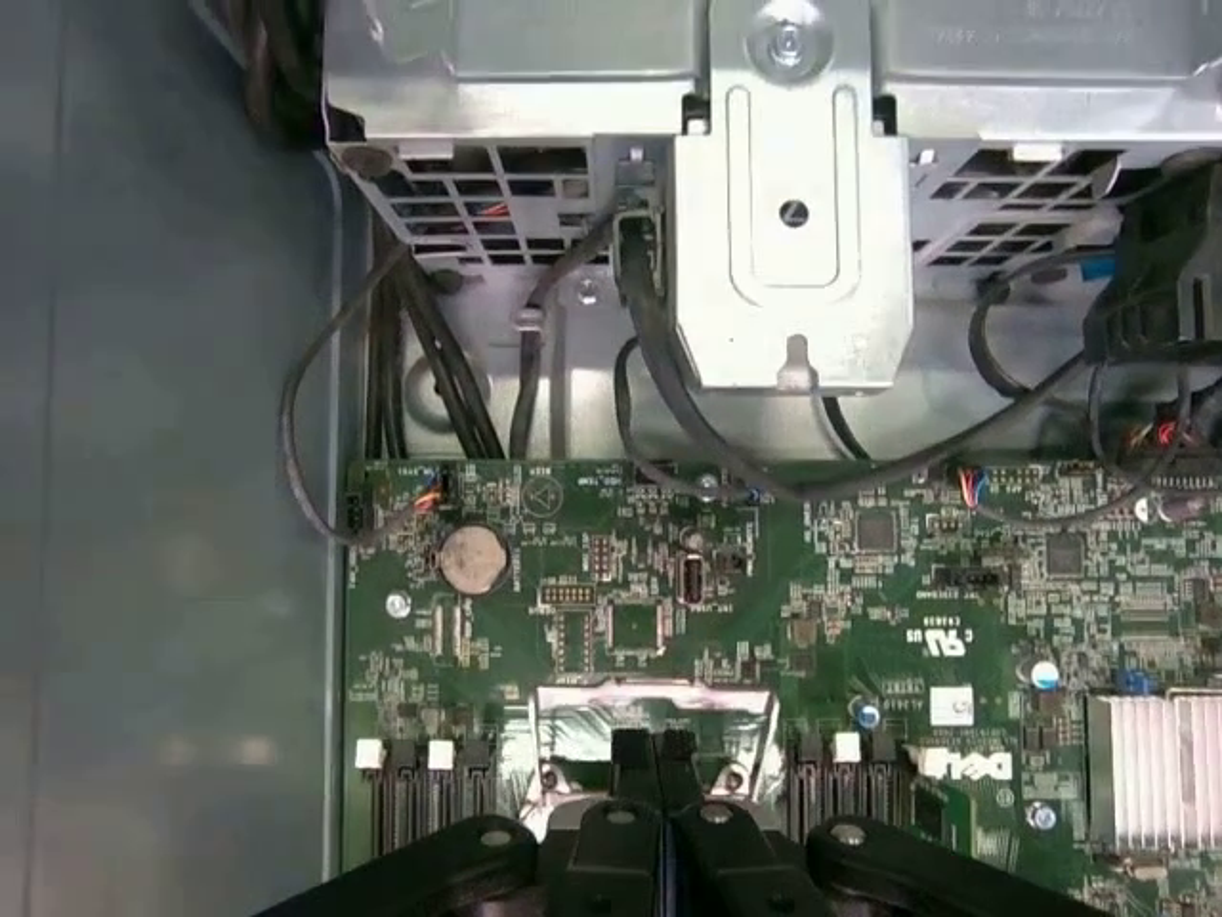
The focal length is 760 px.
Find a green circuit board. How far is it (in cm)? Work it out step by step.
Position in the image: (892, 602)
Edges: (345, 653), (1086, 699)
Span in the image = sqrt((1086 - 345)**2 + (699 - 653)**2) = 742 px
Real span ~ 22.6 cm
Distance from the camera = focal length * real span / span in the image = 760 * 22.6 / 742 = 23.1 cm
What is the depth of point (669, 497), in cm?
23.3
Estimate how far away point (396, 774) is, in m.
0.219
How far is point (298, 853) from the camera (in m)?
0.204
